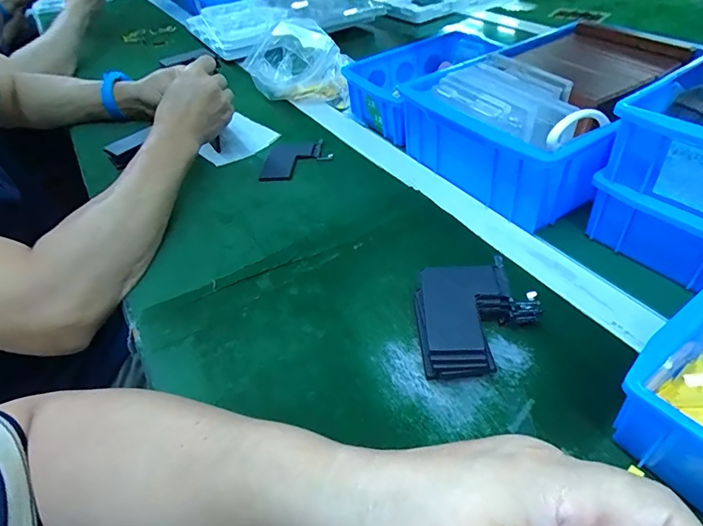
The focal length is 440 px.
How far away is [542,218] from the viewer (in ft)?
1.293

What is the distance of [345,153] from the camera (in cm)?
54.2

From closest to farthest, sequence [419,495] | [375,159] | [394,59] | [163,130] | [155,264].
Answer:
[419,495] → [155,264] → [163,130] → [375,159] → [394,59]

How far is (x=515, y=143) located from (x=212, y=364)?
300mm

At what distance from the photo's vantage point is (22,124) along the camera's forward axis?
2.240ft

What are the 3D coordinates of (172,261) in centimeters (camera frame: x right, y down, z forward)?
(-16.9, -0.1, 41.4)

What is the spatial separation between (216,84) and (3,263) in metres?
0.287

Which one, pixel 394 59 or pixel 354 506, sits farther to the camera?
pixel 394 59

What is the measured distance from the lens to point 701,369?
0.869 ft

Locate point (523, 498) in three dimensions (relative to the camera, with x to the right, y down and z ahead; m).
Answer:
(0.054, 0.074, 0.137)

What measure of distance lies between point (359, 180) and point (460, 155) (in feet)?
0.383

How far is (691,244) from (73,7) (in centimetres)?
125.3

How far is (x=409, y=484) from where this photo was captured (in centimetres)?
14.8

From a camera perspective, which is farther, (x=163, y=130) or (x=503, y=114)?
(x=163, y=130)

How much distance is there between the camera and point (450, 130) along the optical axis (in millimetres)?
431

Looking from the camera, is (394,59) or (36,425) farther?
(394,59)

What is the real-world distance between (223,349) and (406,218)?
0.700 ft

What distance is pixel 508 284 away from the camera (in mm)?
320

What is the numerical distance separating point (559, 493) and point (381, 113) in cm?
47.7

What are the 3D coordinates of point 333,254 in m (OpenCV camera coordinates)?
(-0.017, -0.008, 0.400)

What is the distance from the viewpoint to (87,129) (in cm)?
66.1

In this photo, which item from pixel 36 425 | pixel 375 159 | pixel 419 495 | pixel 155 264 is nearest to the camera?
pixel 419 495

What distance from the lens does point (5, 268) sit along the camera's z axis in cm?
33.2
